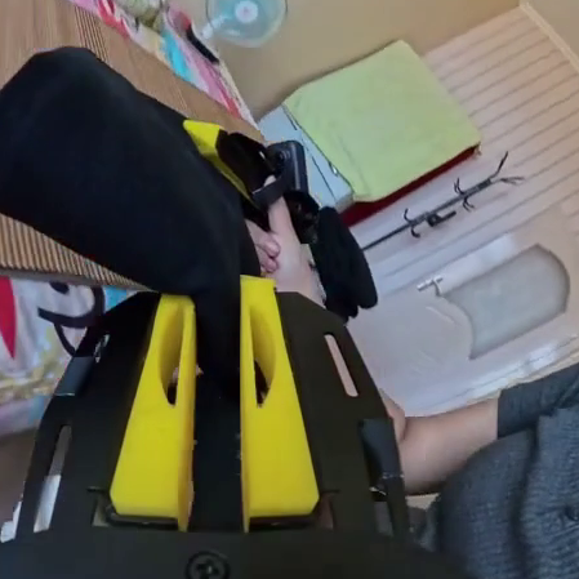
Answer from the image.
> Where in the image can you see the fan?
(x=244, y=5)
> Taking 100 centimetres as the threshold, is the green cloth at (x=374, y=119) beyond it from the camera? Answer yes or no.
yes
